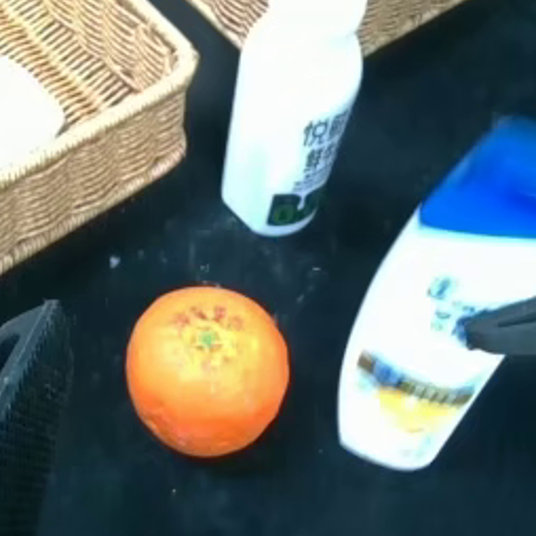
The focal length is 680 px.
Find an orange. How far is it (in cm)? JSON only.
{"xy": [205, 361], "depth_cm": 27.5}
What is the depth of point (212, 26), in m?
0.467
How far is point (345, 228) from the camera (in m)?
0.405
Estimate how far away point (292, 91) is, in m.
0.308
